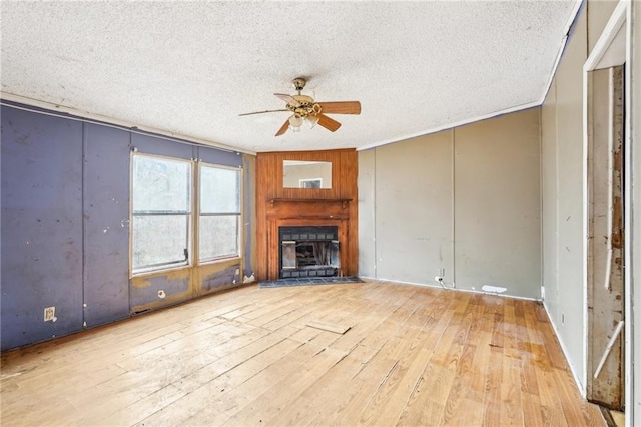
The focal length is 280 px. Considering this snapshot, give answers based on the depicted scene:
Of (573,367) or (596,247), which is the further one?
(573,367)

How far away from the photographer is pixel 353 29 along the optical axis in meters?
1.89

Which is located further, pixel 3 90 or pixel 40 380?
pixel 3 90

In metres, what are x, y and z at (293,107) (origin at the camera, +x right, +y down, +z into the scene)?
(-0.24, -0.96, 2.54)

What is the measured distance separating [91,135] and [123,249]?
4.50 feet

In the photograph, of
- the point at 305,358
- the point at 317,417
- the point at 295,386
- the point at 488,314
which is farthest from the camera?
the point at 488,314

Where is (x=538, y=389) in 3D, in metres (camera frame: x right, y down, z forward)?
(1.49, 1.21, 1.92)

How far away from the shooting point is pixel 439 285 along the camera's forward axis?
4.45m

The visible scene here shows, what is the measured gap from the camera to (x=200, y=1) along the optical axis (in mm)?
1606

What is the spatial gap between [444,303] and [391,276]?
4.25ft

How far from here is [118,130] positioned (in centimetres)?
344

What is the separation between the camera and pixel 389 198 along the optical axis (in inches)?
195

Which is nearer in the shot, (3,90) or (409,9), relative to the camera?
(409,9)

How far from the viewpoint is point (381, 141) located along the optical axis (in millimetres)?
4949

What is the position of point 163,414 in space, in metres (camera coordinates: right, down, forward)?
(-0.97, 1.25, 1.74)

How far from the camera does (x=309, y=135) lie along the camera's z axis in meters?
4.37

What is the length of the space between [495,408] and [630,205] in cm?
141

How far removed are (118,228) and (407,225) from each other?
417cm

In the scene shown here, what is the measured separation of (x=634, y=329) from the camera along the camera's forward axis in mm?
1081

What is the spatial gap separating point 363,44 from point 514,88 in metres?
2.03

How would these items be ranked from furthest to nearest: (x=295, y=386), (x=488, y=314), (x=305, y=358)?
(x=488, y=314) → (x=305, y=358) → (x=295, y=386)

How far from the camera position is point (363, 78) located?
2578 mm

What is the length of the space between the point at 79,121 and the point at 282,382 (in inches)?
136
